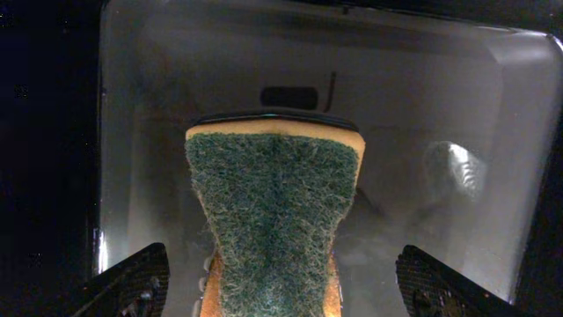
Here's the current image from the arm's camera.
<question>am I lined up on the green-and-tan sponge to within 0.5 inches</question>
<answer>No</answer>
